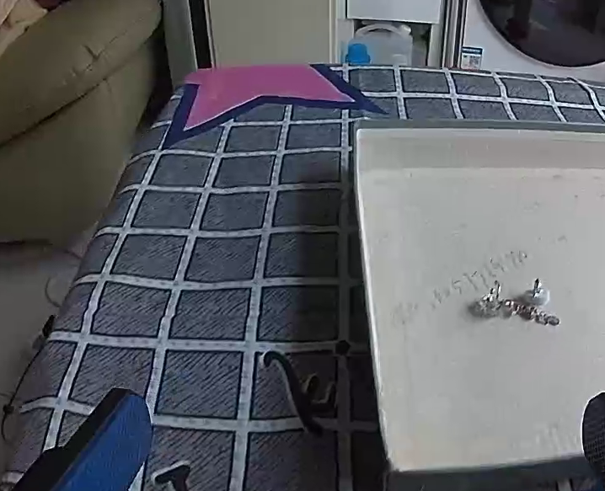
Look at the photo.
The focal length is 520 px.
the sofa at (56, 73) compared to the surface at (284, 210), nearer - the surface at (284, 210)
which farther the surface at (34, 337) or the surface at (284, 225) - the surface at (34, 337)
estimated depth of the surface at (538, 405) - 194mm
